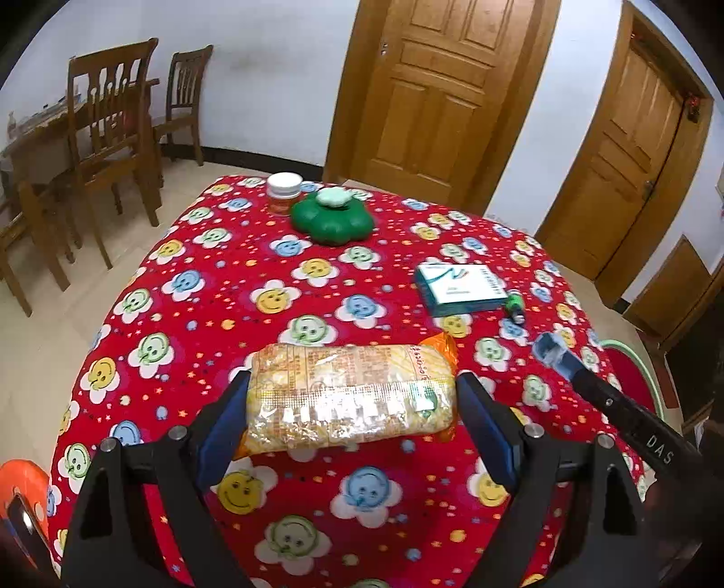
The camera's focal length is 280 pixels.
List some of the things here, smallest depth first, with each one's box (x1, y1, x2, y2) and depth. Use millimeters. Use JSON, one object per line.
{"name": "blue and white box", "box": [414, 263, 507, 318], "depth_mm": 243}
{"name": "small green black bottle", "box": [504, 290, 525, 326], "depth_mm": 259}
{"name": "green plastic container", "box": [291, 192, 375, 246], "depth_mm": 283}
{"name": "jar with white lid", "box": [267, 172, 303, 216], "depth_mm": 290}

